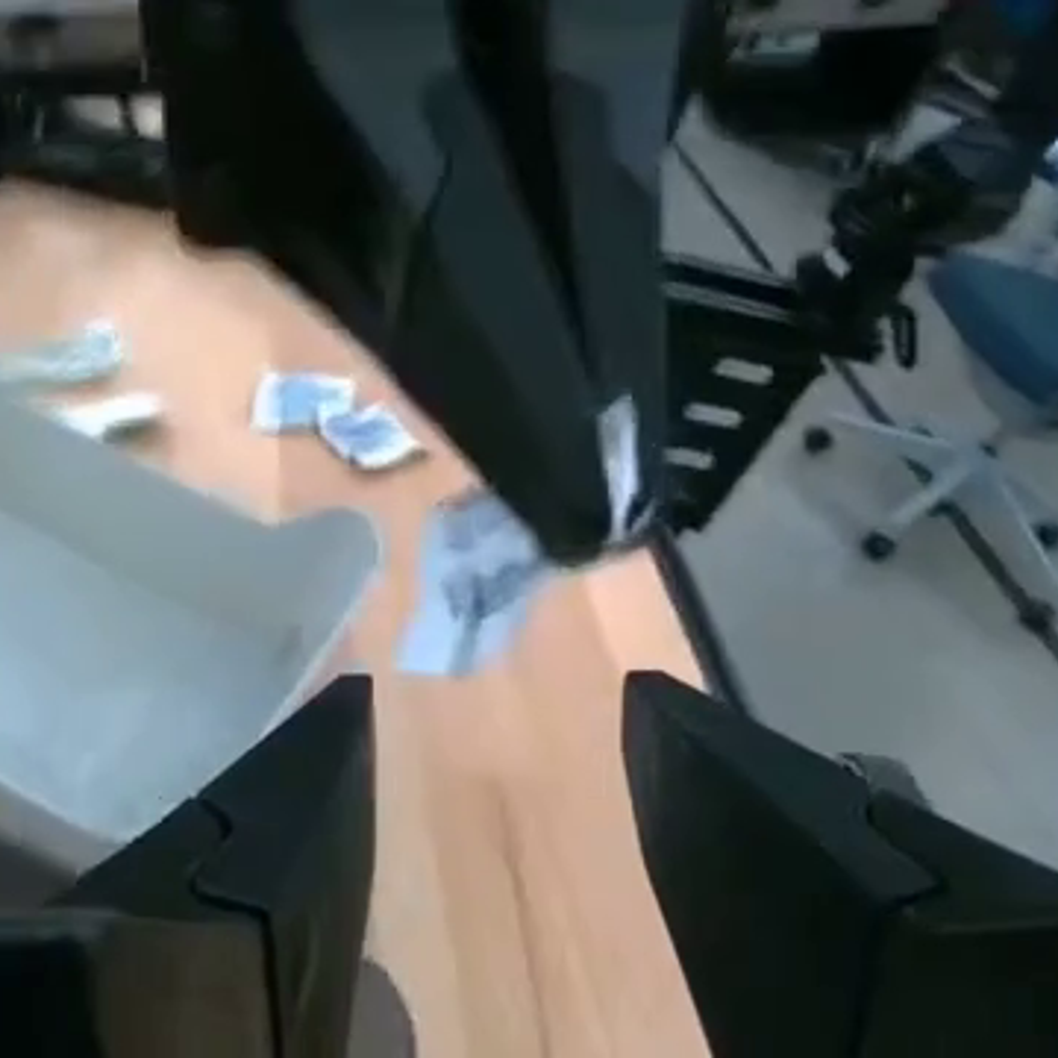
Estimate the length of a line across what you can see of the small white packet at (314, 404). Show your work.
Actual span ≈ 4.8 cm
Edge pixels: (254, 404), (351, 404)
Apparent span = 351 - 254 = 97 px
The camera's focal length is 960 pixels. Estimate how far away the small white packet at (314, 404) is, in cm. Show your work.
Distance from the camera = focal length × actual span / apparent span = 960 × 4.8 / 97 = 47.5 cm
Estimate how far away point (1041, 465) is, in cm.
263.8
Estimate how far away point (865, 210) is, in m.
0.662
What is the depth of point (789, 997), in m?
0.069
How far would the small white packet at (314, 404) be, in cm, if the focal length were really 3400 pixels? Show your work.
Distance from the camera = focal length × actual span / apparent span = 3400 × 4.8 / 97 = 168.2 cm
